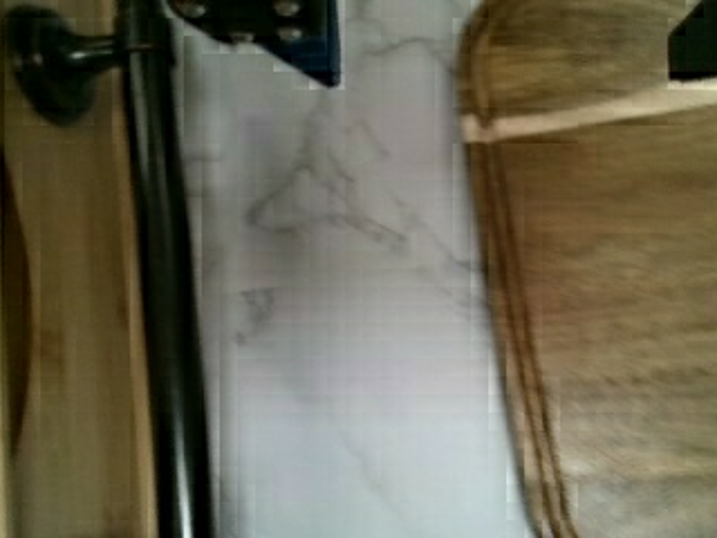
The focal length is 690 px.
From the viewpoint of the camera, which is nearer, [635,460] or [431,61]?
[635,460]

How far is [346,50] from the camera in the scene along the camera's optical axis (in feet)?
1.23

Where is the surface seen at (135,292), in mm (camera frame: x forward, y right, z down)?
(346, -111, 12)

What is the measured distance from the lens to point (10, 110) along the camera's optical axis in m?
0.28

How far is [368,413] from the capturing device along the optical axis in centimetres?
33.6

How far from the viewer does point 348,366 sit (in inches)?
13.48

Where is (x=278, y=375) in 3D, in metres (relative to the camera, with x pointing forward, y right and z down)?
(0.347, -0.040, 0.053)

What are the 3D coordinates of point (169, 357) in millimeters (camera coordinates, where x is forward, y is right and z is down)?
(263, -72, 34)

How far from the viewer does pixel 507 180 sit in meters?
0.33

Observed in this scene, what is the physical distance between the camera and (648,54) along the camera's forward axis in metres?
0.33

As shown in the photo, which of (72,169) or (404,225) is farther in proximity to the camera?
(404,225)

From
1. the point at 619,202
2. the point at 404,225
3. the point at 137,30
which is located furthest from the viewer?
the point at 404,225

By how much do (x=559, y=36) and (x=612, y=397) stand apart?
17.7 centimetres

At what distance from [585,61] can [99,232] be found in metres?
0.25

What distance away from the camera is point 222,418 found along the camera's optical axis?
0.35 metres

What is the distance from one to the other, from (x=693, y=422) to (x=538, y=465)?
0.07 meters

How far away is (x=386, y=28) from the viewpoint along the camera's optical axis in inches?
14.71

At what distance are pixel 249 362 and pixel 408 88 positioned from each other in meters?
0.17

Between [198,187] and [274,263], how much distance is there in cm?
6.1

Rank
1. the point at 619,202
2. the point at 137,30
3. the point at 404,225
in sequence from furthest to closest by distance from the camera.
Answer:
1. the point at 404,225
2. the point at 619,202
3. the point at 137,30

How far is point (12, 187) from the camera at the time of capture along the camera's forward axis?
26.6cm

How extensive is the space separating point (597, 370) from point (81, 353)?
223mm
